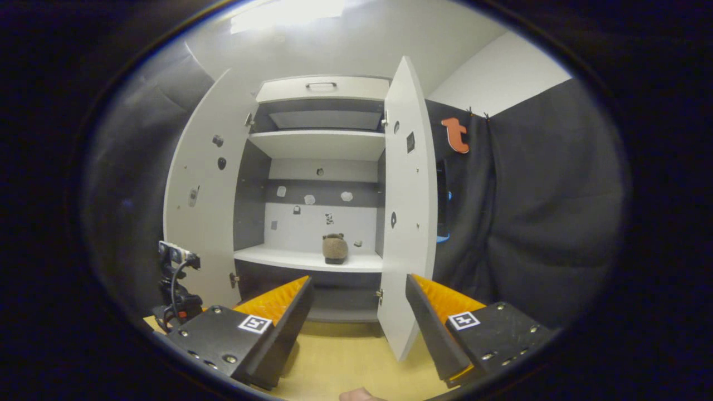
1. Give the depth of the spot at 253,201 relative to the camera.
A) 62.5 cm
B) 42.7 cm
A
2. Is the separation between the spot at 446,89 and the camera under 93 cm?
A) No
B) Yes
A
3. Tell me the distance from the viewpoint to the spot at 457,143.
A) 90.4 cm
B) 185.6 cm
A
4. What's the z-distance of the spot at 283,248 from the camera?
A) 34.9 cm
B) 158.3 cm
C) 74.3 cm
C
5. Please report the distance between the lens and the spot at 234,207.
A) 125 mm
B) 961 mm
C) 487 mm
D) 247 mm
C
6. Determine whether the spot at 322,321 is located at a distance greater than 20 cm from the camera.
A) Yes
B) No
A
